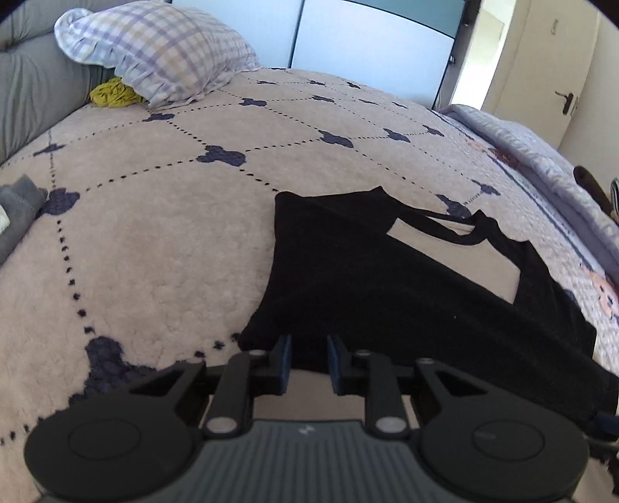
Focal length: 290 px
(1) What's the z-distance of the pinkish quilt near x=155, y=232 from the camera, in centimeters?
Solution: About 20.4 centimeters
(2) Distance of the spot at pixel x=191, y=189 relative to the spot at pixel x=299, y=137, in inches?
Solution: About 8.7 inches
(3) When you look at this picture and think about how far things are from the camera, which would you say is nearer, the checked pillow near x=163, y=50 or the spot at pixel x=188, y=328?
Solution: The spot at pixel x=188, y=328
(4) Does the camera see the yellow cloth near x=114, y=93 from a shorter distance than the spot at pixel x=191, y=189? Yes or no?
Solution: No
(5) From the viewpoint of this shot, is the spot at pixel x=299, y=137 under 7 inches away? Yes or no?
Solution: No
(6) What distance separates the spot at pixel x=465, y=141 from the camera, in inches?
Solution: About 27.3 inches
